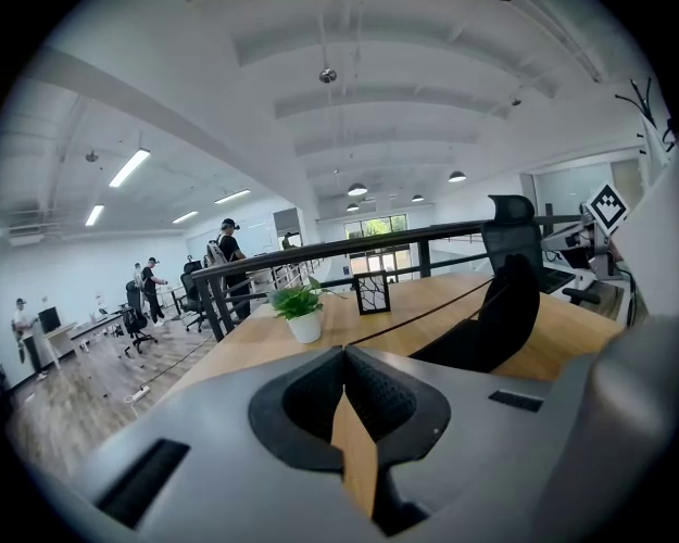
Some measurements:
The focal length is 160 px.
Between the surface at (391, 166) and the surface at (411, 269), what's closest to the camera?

the surface at (411, 269)

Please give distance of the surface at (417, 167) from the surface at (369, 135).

about 2.20 metres

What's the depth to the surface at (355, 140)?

about 3.36 metres

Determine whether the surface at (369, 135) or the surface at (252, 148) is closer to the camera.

the surface at (252, 148)

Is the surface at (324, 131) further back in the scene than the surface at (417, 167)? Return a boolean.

false

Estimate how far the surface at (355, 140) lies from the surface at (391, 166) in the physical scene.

about 1.59 metres

